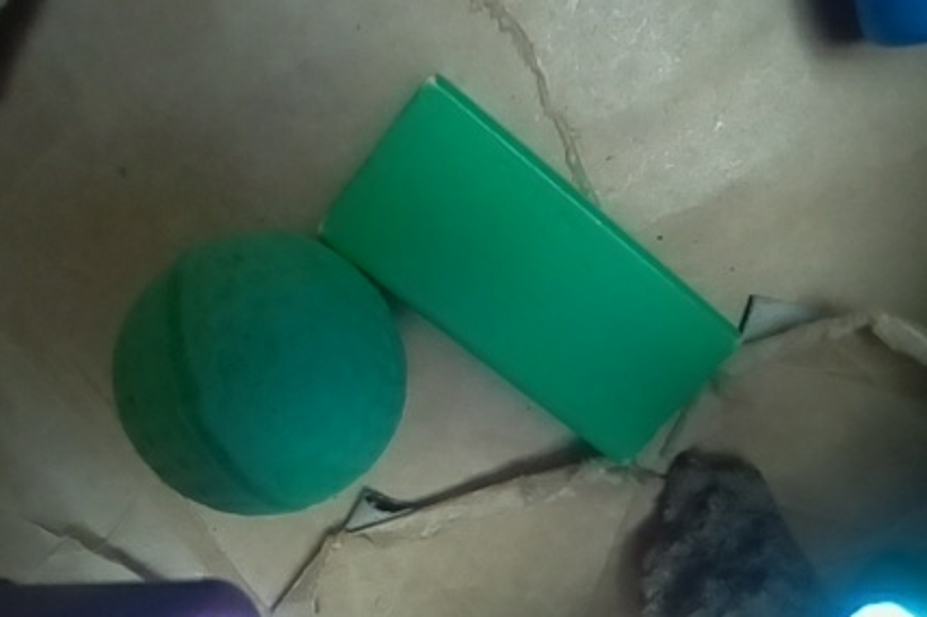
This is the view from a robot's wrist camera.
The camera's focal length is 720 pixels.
Query: Where would the rock land, bottom or top, once the image is given a quarter-turn counterclockwise?
Result: top
Query: Counting pixel rows from the top of the image, which of the rock or the green ball has the higher row index?
Result: the rock
Query: Suppose the green block @ (527, 267) gets towed away from the green ball. Which side of the green block @ (527, 267) is at the back, right or left?
Result: left
Query: Which way would a fan aimed from the rock at the green block @ (527, 267) push the air, right or left as seen by the camera?
Result: left
Query: Would a gripper entering from the right border of the photo reach the green ball sooner than one entering from the left border?
Result: no
Query: If this photo were turned upside down, which would then appear lower in it: the rock or the green ball?
Result: the green ball
